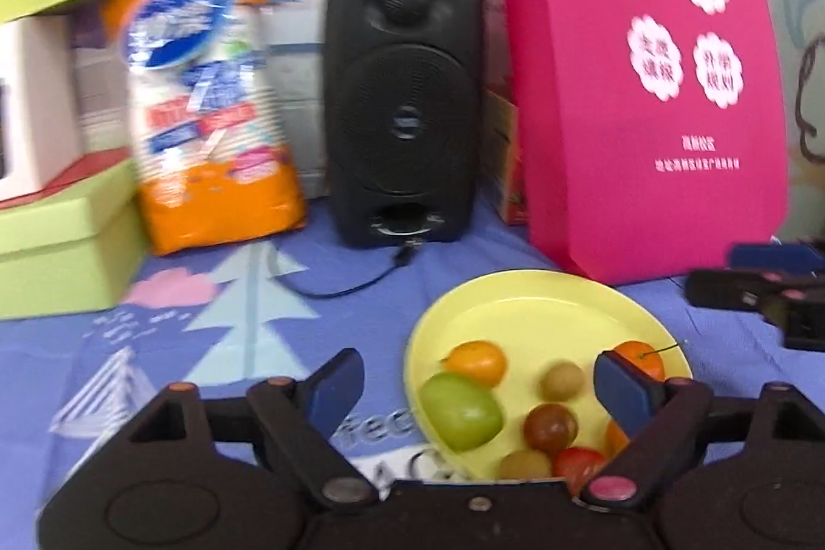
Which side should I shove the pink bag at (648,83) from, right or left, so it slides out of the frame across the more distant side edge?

right

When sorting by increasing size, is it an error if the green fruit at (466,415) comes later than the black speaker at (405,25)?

yes

